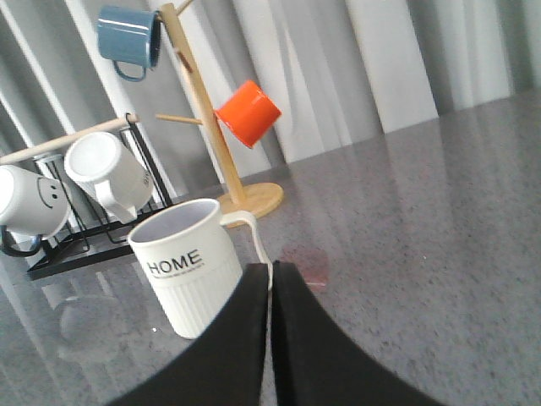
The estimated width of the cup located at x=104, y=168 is 0.08 m.
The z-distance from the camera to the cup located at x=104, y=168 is 0.52 m.
